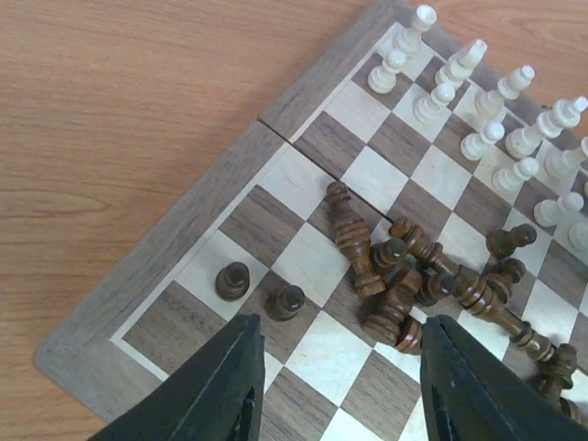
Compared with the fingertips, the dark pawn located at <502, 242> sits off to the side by 86 mm right.
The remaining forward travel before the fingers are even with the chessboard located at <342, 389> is 67 mm.
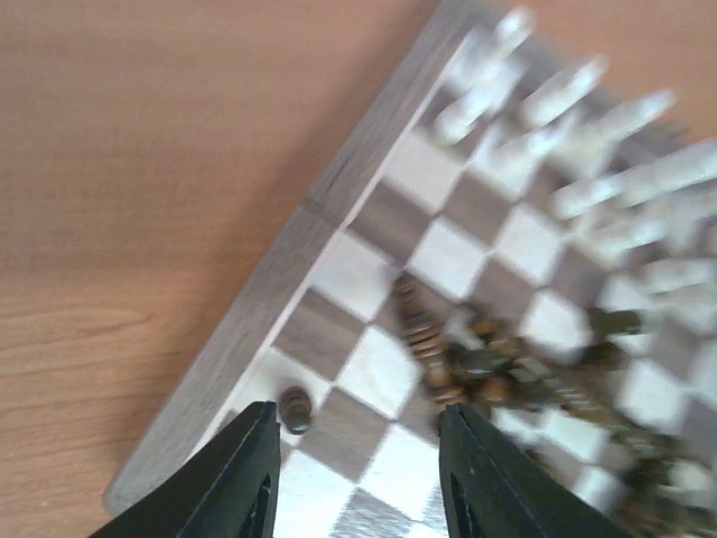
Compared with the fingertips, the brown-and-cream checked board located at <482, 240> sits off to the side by 56 mm right.
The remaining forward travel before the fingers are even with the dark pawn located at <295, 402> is 57 mm.
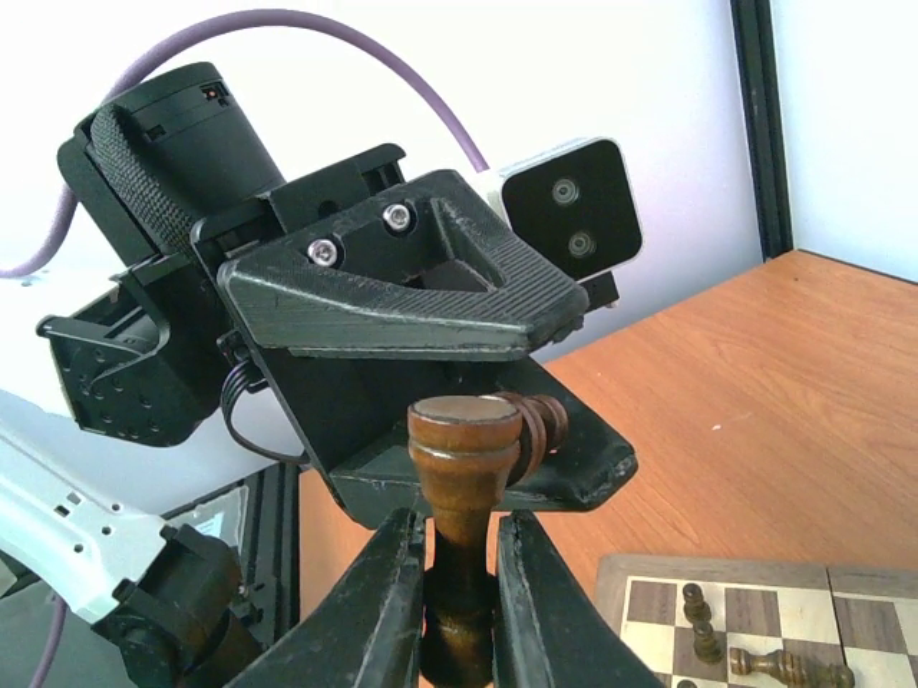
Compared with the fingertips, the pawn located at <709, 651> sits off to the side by 142 mm right.
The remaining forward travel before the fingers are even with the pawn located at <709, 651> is 134 mm.
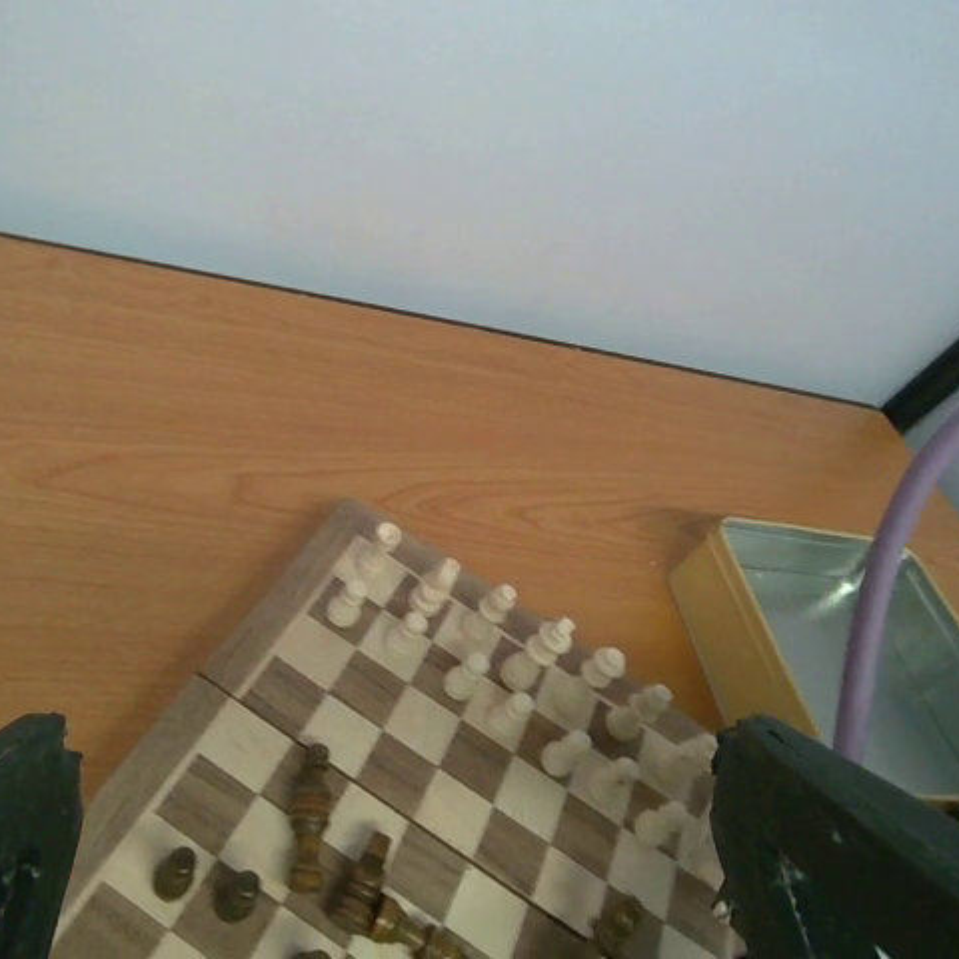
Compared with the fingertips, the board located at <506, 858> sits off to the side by 49 mm right.
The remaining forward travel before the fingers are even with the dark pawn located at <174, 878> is 122 mm.
